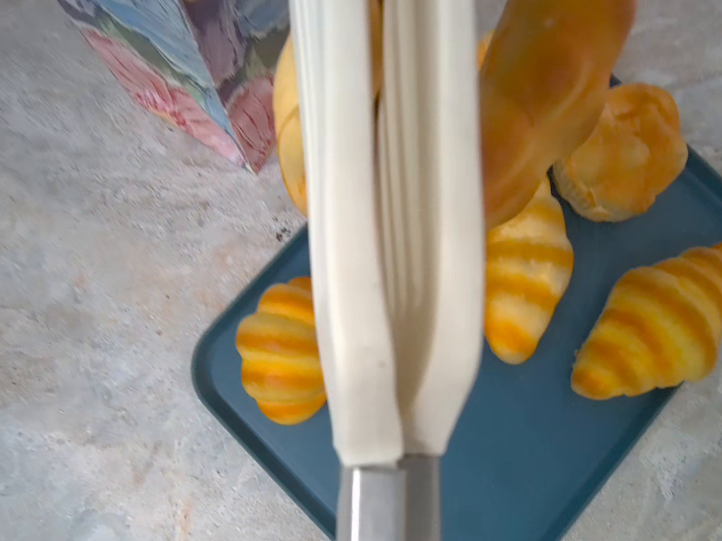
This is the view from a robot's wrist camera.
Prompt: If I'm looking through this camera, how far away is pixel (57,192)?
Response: 35.0cm

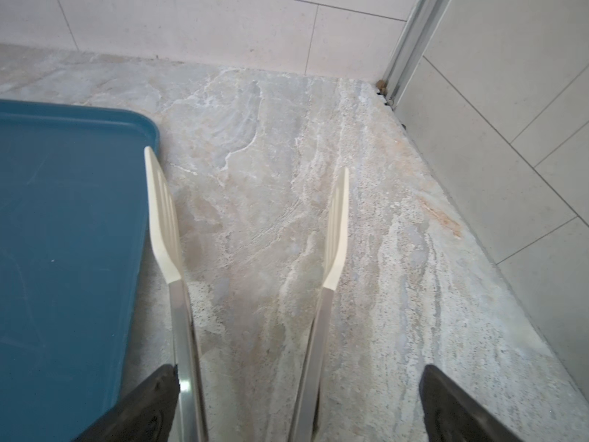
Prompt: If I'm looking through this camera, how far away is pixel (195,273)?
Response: 17.5cm

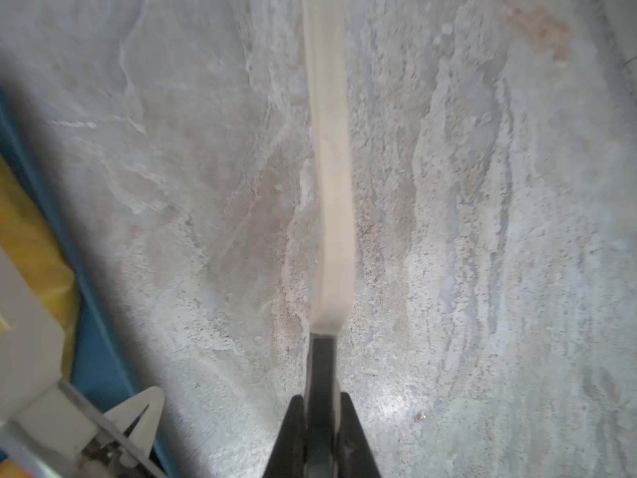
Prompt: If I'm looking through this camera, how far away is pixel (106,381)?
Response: 14.1cm

